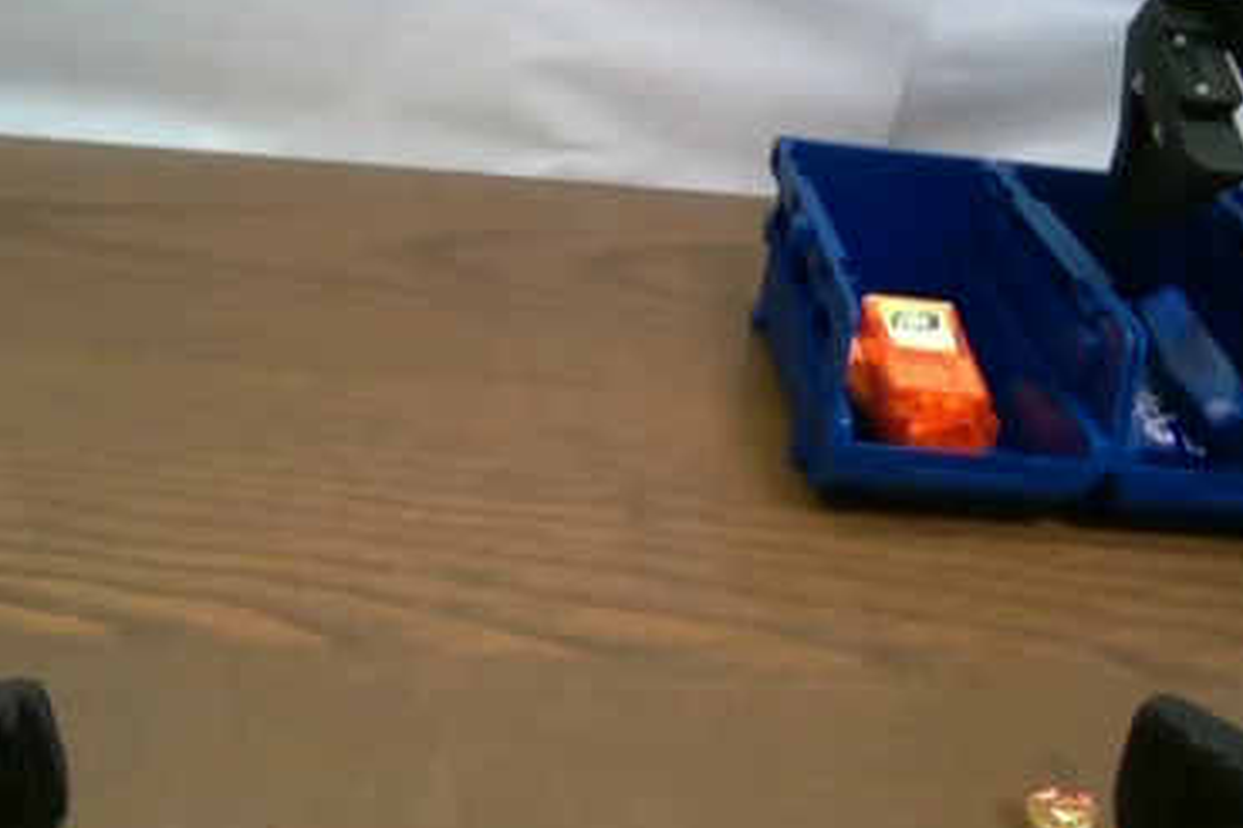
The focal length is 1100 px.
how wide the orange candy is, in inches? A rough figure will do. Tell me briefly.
About 2in across.
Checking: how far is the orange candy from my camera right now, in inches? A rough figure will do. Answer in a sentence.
It's 15in away.
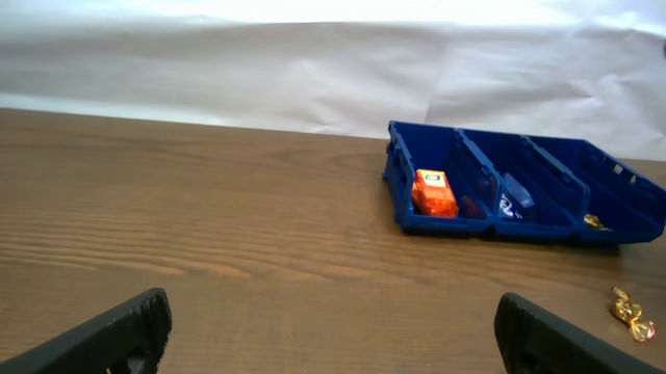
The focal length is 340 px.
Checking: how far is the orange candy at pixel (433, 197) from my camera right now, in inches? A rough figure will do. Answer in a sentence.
It's 15in away.
